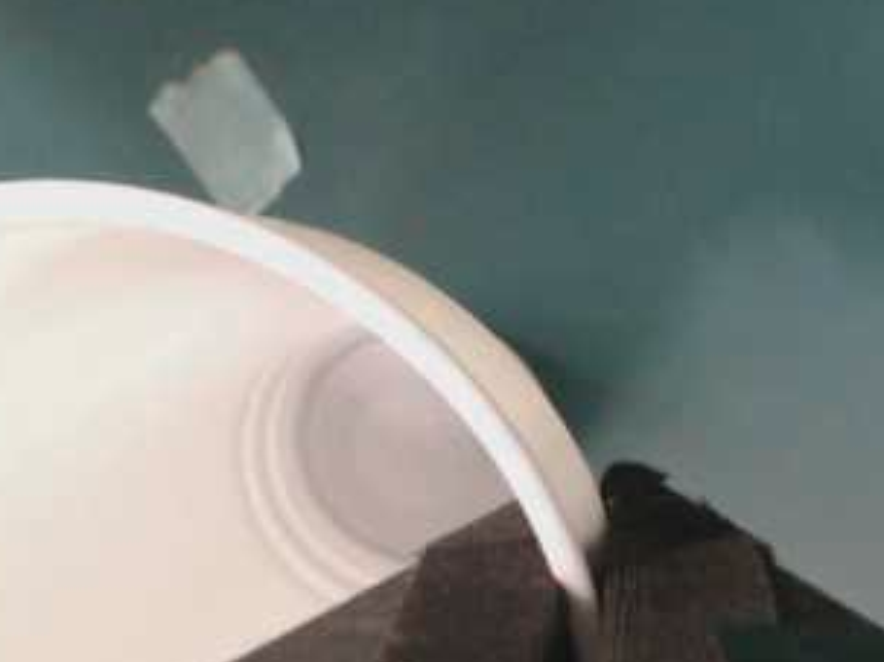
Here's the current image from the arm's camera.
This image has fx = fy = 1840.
Input: What is the distance between the camera and the paper cup? Say it as you would aloud.
Output: Sixteen centimetres
Input: Distance of the paper cup seen at column 80, row 535 relative to the pale scrap seen at column 229, row 129? Say it as you would aloud.
Output: Six centimetres
Input: Compared to 3 centimetres, is the pale scrap wider? Write 1 for yes and 0 for no.
Output: 0
